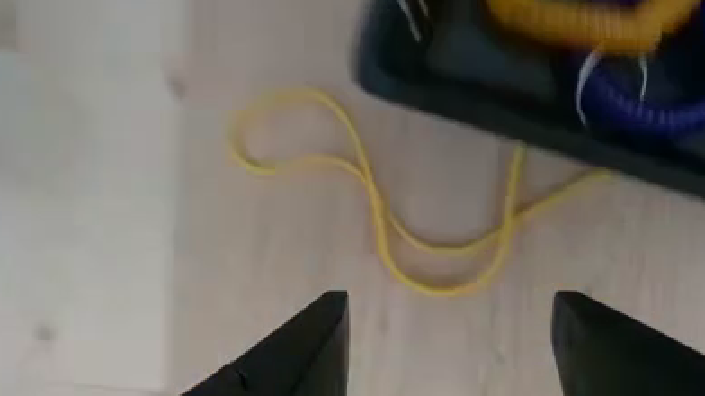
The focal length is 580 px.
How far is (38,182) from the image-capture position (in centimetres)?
17.6

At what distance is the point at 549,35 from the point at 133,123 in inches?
4.67

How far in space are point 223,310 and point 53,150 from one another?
68 millimetres

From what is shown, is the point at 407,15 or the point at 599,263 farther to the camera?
the point at 599,263

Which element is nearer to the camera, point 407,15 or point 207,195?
point 407,15

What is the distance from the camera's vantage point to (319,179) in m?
0.172

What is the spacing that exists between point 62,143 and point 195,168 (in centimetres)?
3.9

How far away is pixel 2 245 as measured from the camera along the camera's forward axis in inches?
7.02

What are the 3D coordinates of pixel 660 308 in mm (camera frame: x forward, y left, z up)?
(171, -95, -34)

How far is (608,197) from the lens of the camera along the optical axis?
16.9cm

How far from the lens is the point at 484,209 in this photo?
17.1cm

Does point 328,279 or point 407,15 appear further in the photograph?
point 328,279

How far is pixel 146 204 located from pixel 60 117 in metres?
0.034

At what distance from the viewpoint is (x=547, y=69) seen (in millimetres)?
163

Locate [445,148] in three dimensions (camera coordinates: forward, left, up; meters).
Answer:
(0.170, -0.027, 0.014)

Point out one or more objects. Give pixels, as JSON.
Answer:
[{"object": "thin yellow rubber band", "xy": [385, 216]}]

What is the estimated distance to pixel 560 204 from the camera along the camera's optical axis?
0.557 feet

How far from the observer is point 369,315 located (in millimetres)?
176
